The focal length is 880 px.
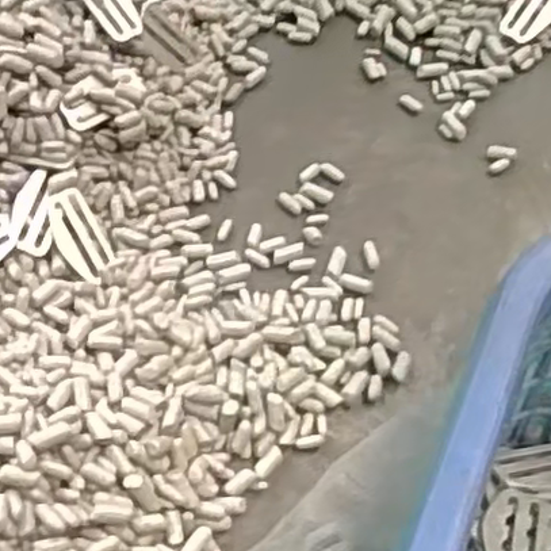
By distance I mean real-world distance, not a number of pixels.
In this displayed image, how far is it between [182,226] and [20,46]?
0.15 m

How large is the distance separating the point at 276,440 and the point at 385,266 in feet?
0.47

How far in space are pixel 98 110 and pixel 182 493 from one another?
0.24 m

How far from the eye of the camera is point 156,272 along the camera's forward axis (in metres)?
0.53

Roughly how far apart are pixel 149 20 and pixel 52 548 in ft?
1.16

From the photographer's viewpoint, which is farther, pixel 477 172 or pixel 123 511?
pixel 477 172

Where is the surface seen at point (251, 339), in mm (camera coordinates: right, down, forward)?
(-14, 37, 510)

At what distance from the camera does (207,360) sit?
1.634ft

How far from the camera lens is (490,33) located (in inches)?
26.07

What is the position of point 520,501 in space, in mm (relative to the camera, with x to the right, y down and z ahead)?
(120, 112, 444)

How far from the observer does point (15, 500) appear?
409mm

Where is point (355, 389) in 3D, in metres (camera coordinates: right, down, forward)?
(0.046, 0.066, 0.514)

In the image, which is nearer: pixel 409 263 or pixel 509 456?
pixel 509 456

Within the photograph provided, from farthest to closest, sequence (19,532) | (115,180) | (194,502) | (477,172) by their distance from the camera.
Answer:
(477,172)
(115,180)
(194,502)
(19,532)

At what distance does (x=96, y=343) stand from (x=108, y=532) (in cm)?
11.2

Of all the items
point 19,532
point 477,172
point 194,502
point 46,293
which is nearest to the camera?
point 19,532

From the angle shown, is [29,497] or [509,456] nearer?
[29,497]

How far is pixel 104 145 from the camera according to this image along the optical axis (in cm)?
55.1

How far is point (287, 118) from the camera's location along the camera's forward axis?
62.6 cm

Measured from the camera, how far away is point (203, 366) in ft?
1.62

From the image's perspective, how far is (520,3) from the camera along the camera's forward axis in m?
0.67

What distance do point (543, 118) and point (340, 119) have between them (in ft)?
0.46

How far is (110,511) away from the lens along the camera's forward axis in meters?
0.43
